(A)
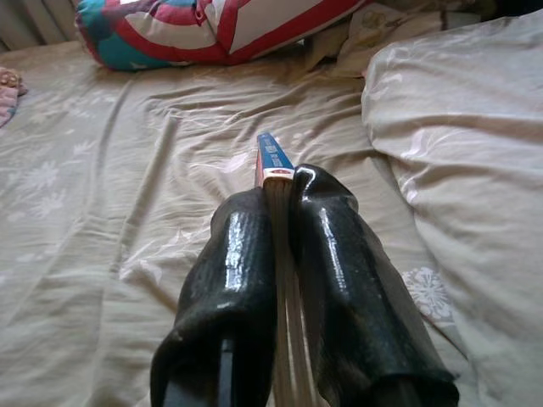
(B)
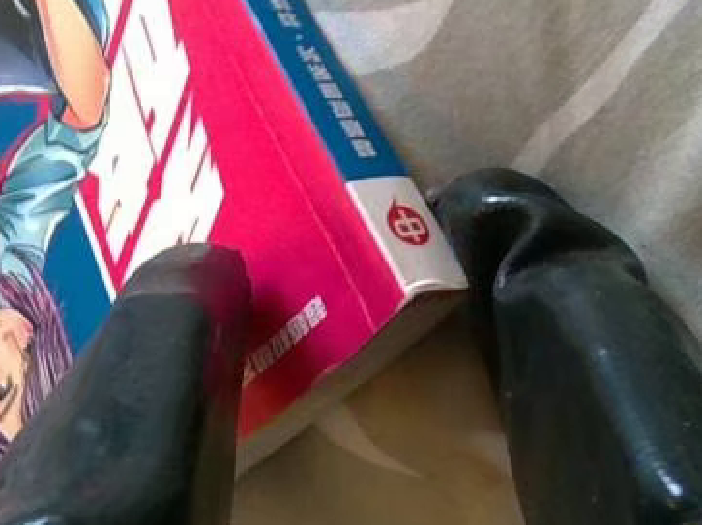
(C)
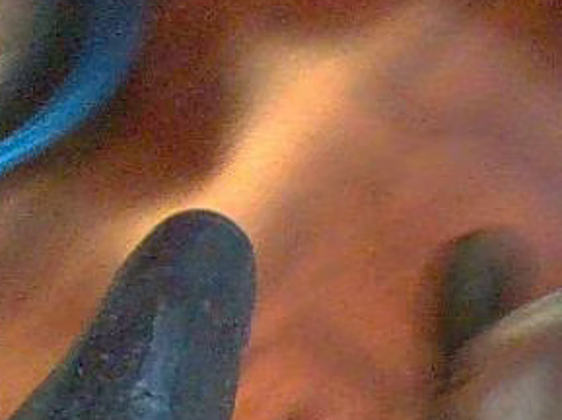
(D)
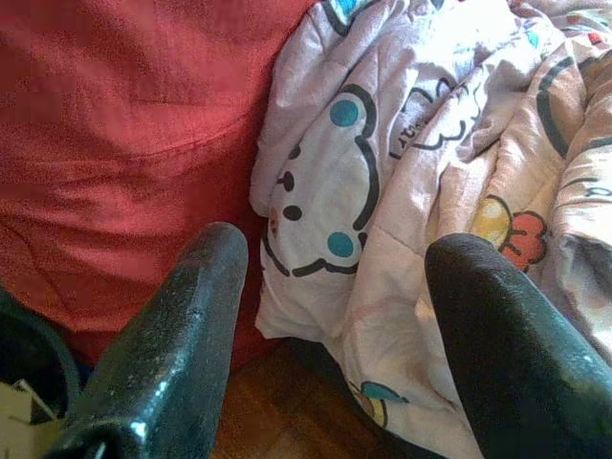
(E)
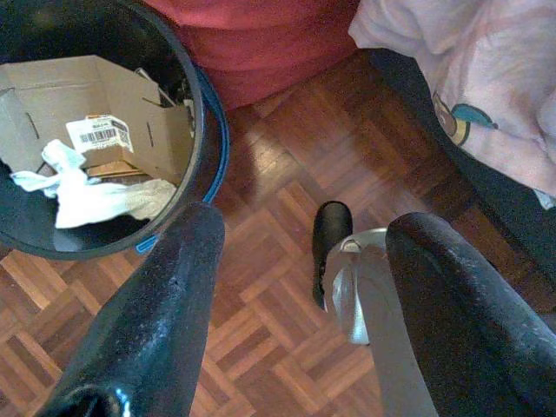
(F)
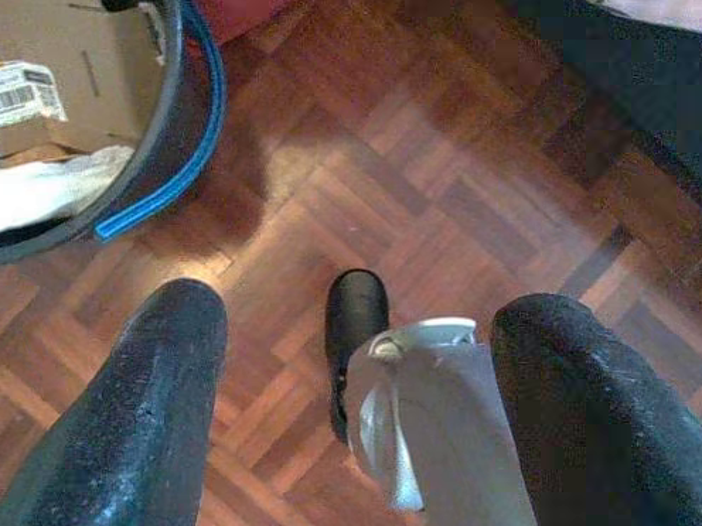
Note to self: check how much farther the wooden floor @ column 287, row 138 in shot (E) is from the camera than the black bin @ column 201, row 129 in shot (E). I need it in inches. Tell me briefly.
Looks like 11.2 inches.

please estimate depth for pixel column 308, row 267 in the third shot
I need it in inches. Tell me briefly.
Estimated at 25.8 inches.

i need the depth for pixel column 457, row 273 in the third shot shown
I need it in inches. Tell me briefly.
Its depth is about 25.1 inches.

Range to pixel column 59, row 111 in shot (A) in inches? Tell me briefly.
That's 34.9 inches.

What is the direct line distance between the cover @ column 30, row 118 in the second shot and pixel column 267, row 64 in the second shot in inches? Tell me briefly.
Somewhere around 3.0 inches.

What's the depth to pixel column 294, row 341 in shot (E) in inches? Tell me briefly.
About 25.7 inches from the camera.

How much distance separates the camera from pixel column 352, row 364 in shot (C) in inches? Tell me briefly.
25.5 inches from the camera.

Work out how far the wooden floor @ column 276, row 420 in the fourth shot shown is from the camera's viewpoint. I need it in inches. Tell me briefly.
24.8 inches.

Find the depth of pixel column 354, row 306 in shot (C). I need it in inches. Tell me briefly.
Its depth is about 25.6 inches.

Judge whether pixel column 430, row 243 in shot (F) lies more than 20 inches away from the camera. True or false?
True.

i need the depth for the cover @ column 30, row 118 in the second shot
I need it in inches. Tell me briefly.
6.2 inches or so.

